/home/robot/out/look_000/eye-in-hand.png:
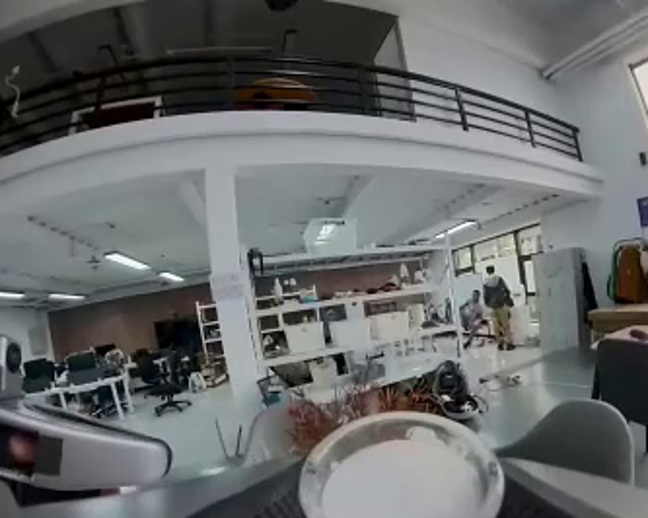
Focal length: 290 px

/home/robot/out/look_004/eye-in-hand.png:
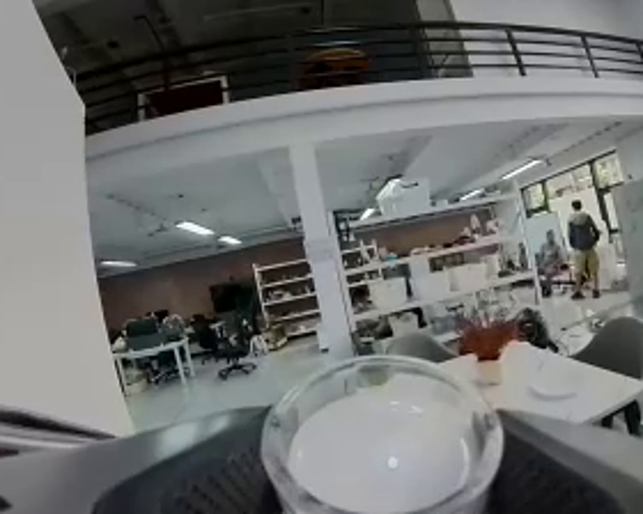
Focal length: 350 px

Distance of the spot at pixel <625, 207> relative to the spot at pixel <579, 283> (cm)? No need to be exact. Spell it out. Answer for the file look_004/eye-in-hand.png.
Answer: One hundred seventy centimetres.
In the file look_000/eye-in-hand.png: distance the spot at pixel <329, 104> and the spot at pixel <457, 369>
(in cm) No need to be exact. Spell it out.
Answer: Three hundred two centimetres.
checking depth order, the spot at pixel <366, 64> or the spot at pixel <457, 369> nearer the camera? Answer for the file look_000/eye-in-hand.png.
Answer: The spot at pixel <457, 369>.
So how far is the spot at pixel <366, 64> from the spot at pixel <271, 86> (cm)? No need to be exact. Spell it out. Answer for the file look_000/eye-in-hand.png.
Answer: One hundred nine centimetres.
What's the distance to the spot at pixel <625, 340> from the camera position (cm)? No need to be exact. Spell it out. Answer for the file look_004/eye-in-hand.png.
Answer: Ninety-seven centimetres.
